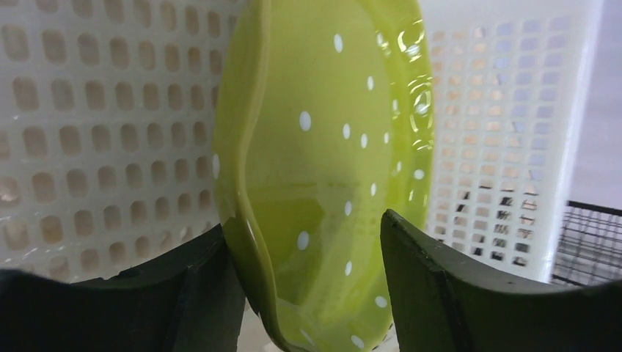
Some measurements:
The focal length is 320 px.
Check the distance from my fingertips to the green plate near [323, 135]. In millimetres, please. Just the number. 40
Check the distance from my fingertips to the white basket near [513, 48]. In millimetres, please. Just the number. 181
